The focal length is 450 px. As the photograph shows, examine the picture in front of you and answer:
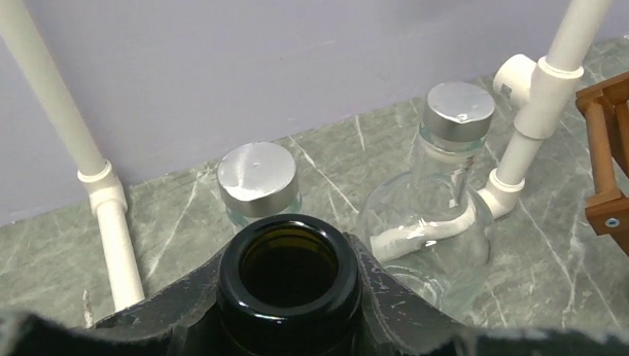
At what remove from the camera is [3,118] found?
404 mm

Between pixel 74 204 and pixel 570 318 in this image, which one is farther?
pixel 74 204

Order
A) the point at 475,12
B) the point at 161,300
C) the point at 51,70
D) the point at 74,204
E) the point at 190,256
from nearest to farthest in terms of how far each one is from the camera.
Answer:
the point at 161,300
the point at 51,70
the point at 190,256
the point at 74,204
the point at 475,12

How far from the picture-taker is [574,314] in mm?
386

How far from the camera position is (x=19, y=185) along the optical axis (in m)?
0.452

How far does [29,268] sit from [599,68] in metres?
0.765

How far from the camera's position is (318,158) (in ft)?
1.725

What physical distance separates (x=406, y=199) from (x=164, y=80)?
295 millimetres

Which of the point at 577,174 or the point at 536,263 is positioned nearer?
the point at 536,263

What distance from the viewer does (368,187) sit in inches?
19.44

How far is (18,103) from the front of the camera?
1.312 feet

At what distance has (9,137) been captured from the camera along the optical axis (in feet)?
1.370

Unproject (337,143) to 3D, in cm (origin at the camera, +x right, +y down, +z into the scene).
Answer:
(2.8, -4.2, 54.4)

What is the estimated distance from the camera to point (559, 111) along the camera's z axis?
35.4 centimetres

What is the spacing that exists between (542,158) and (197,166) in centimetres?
40.5

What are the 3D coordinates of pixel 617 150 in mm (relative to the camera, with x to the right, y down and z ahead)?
(225, -20, 326)

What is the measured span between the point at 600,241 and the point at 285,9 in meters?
0.393

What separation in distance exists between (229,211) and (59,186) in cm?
36.8

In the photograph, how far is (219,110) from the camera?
1.619ft

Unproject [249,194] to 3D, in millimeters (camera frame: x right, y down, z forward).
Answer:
(-25, 7, 173)

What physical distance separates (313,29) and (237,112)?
0.406 ft

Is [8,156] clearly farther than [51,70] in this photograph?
Yes

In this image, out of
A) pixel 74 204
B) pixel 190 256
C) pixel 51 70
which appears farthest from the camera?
pixel 74 204
